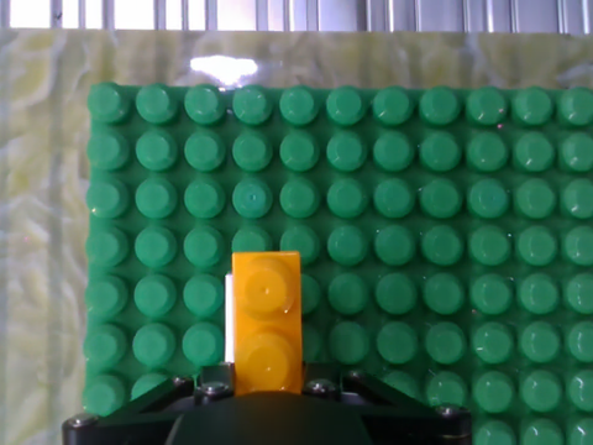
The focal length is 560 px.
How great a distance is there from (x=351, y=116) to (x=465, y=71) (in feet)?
0.43

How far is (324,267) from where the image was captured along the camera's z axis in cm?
37.2

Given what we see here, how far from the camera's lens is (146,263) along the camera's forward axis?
360 millimetres

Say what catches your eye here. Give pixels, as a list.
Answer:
- yellow-orange bar (267, 325)

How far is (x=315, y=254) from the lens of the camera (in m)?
0.37

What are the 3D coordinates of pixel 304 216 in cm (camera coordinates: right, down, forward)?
(0.5, -0.4, 36.8)

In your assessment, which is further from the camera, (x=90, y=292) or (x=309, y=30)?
(x=309, y=30)

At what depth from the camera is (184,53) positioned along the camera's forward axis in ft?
1.41

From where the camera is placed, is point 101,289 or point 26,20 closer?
point 101,289

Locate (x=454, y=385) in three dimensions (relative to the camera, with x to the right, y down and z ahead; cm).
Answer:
(10.2, 10.6, 36.9)

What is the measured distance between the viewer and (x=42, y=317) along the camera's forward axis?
0.41m

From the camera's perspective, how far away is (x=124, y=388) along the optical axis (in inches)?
14.10

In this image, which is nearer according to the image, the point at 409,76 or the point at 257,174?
the point at 257,174

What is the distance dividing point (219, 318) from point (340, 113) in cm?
15.7

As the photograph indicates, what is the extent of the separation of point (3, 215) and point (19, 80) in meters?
0.10

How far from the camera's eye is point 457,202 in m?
0.38

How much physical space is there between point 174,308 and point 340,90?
0.594 feet

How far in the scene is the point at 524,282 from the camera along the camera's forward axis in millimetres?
379
